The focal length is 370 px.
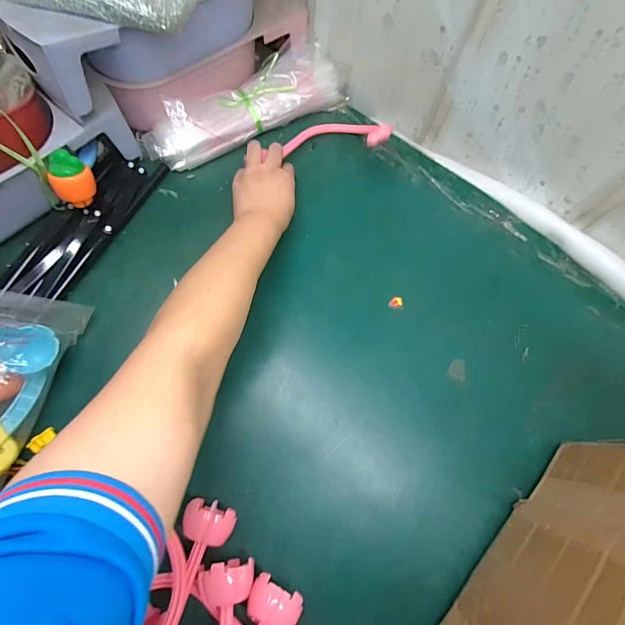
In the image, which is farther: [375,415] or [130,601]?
[375,415]

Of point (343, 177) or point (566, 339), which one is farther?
point (343, 177)

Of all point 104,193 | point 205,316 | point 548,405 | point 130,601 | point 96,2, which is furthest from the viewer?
point 104,193

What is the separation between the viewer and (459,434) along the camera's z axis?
41.8 centimetres

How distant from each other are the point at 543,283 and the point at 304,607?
0.45 meters

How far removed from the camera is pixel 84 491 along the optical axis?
0.536 feet

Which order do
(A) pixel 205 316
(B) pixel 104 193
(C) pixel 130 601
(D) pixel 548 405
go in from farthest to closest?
(B) pixel 104 193, (D) pixel 548 405, (A) pixel 205 316, (C) pixel 130 601

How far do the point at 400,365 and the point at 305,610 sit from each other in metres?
0.26

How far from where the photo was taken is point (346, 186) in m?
0.52

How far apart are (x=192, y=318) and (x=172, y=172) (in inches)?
13.01

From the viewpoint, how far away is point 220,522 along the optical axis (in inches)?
13.52

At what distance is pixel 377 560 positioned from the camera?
1.220 ft

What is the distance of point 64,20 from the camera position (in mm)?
348

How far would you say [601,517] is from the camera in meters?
0.28

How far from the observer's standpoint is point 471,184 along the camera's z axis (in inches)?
19.93

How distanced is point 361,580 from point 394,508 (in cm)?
7.4

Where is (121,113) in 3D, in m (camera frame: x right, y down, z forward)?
(-0.235, -0.245, 0.457)

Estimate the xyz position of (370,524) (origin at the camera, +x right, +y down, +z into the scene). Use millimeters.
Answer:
(60, 220, 384)

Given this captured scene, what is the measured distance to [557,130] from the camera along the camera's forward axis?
16.37 inches

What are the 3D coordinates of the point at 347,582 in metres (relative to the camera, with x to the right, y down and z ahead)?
(0.035, 0.266, 0.364)

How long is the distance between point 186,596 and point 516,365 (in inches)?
16.46

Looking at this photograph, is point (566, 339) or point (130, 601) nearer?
point (130, 601)

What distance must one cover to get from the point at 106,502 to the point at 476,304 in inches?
16.92
